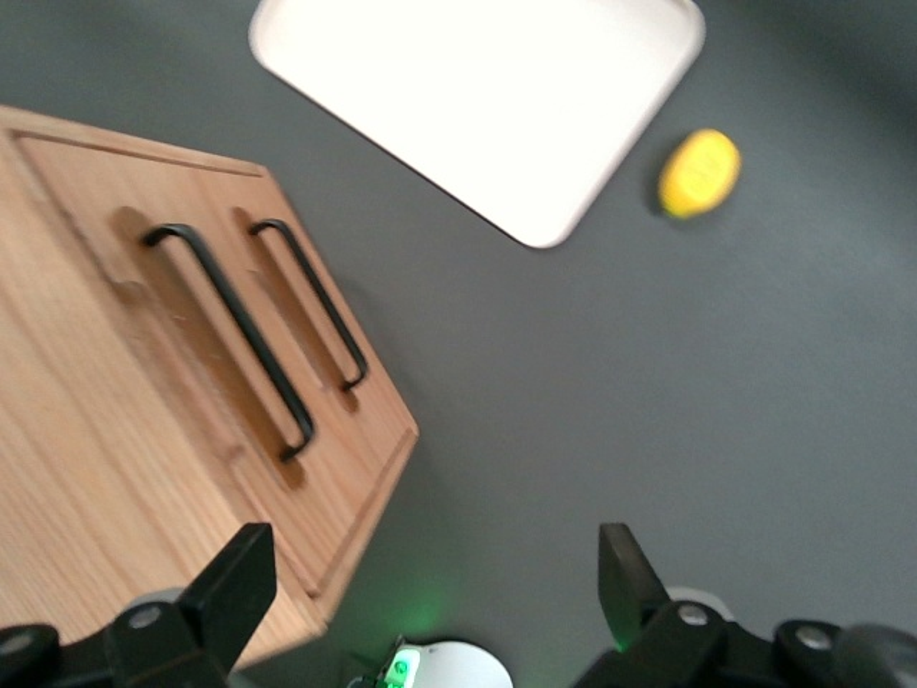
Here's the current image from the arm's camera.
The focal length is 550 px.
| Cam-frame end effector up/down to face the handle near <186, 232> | up |
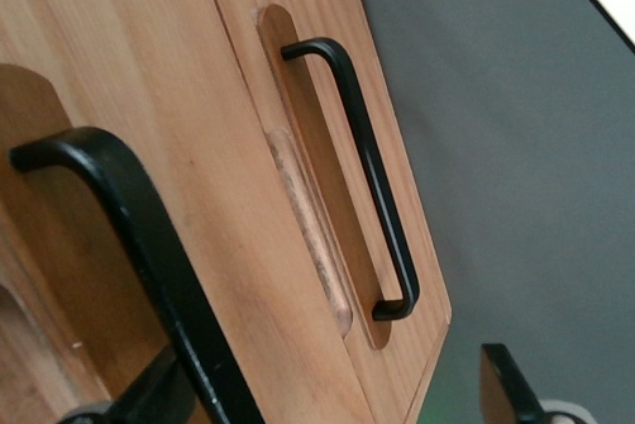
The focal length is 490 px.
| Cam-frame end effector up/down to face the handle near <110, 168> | up |
